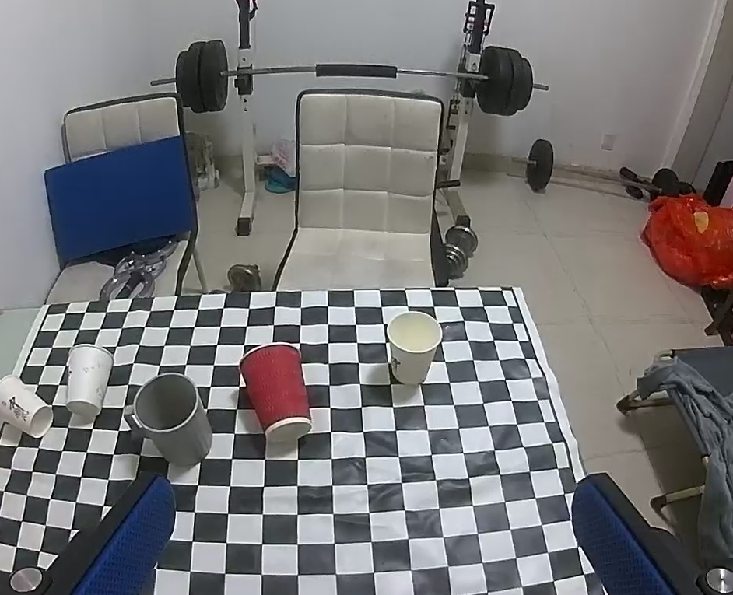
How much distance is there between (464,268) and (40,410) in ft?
5.28

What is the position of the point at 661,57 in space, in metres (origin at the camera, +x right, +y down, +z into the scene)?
(1.640, -1.401, 2.086)

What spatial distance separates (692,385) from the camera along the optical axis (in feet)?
3.96

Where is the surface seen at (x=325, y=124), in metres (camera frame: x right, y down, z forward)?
(-0.109, -0.465, 1.224)

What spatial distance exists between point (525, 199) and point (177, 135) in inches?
71.20

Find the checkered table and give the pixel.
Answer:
(345, 558)

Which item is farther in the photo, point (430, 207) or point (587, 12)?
point (587, 12)

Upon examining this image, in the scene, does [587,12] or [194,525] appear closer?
[194,525]

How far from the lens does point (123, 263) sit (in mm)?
1268

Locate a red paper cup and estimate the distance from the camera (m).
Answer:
(278, 391), 0.573 m

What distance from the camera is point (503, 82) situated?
1804 millimetres

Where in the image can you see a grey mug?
(173, 420)

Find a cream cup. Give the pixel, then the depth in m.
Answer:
[412, 348], 0.614 m

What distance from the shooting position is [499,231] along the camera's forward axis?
218.2 centimetres

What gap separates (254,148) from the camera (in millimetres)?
2163

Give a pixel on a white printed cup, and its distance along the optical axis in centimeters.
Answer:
[22,407], 53.2 centimeters

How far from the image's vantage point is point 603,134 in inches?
97.01

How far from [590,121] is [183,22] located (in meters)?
2.19

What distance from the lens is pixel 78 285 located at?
1.21 m

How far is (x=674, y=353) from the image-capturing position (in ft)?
4.39

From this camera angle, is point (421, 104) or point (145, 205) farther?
point (145, 205)

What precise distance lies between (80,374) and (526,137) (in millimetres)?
2496
